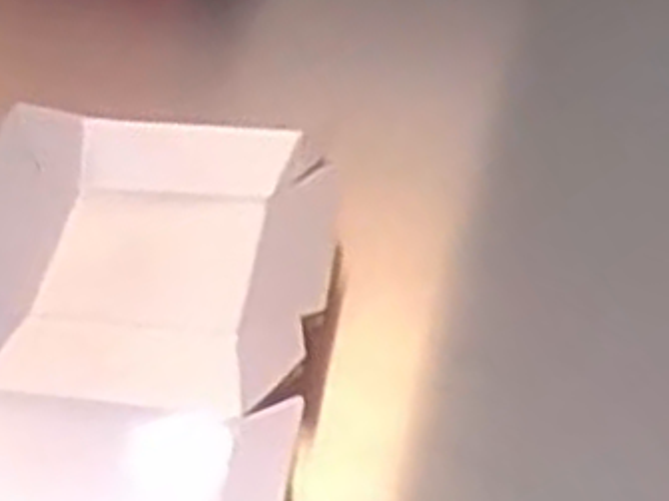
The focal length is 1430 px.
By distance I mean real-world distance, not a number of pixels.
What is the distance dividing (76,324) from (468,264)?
23.32 inches

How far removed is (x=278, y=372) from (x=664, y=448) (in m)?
0.659

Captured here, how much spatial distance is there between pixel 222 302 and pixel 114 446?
0.281 ft

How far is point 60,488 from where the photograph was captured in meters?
0.518

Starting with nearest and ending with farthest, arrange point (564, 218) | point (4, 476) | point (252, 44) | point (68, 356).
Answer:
1. point (4, 476)
2. point (68, 356)
3. point (252, 44)
4. point (564, 218)

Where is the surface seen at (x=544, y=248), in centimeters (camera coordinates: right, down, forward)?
(16.5, -0.1, 112.8)

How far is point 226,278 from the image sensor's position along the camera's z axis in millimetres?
605

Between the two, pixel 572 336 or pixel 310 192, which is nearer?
pixel 310 192

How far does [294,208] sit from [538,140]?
0.501m

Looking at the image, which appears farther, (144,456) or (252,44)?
(252,44)

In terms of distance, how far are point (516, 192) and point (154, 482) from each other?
0.648 metres

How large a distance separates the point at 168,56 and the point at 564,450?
45.7 cm

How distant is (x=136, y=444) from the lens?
54.0 centimetres

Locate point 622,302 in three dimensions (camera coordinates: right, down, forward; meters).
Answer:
(0.225, 0.041, 1.120)

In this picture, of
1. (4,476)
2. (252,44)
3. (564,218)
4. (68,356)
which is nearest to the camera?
(4,476)

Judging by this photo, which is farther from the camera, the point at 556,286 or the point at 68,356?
the point at 556,286

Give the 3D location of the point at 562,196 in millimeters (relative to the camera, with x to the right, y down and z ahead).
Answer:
(176, -41, 1108)

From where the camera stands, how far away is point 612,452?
3.785 feet

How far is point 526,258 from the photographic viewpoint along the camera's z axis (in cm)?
113.3

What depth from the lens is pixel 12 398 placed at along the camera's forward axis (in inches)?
22.19

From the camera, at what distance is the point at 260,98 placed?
102.6 cm

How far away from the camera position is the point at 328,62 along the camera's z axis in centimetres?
103.1

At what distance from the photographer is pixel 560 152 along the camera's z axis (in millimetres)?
1102
